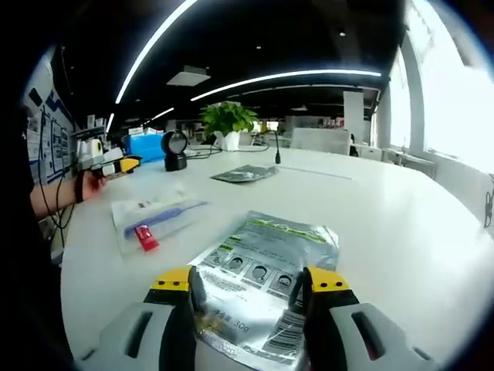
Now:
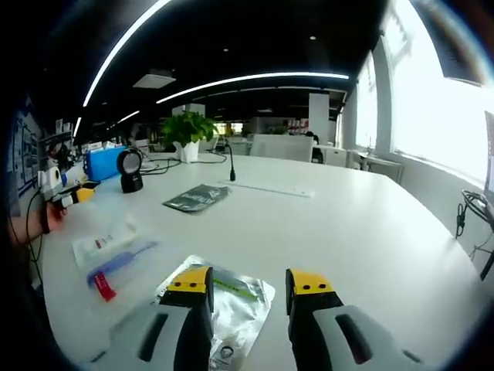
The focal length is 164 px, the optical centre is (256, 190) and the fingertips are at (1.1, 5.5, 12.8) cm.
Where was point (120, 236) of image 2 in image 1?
[167, 199]
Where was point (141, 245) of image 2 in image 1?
[192, 203]
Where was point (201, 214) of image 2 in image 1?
[250, 185]
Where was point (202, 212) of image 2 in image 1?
[251, 184]
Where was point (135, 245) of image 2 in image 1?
[184, 204]
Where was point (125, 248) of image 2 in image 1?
[173, 206]
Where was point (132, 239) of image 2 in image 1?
[180, 201]
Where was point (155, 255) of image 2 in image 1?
[207, 211]
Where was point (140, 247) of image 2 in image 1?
[191, 204]
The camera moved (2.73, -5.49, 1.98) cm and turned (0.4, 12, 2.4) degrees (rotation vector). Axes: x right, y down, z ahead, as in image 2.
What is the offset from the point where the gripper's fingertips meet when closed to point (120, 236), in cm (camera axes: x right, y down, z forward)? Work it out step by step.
Same point in image 1: (167, 199)
Lens distortion: too large to triangulate
Estimated depth ≈ 19.8 cm
Right of the camera ≈ -23.1 cm
Down from the camera ≈ 7.8 cm
From the fingertips = (right, down, depth) - fingertips = (-23.1, 7.8, 19.8) - (1.1, 5.5, 12.8) = (-24.2, 2.3, 7.0) cm
Would the fingertips close on that exact spot? no
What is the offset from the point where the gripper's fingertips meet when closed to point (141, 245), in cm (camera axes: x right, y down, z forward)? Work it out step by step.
Same point in image 1: (192, 203)
Lens distortion: too large to triangulate
Estimated depth ≈ 19.4 cm
Right of the camera ≈ -17.5 cm
Down from the camera ≈ 8.3 cm
From the fingertips = (right, down, depth) - fingertips = (-17.5, 8.3, 19.4) - (1.1, 5.5, 12.8) = (-18.6, 2.8, 6.6) cm
Would the fingertips close on that exact spot? no
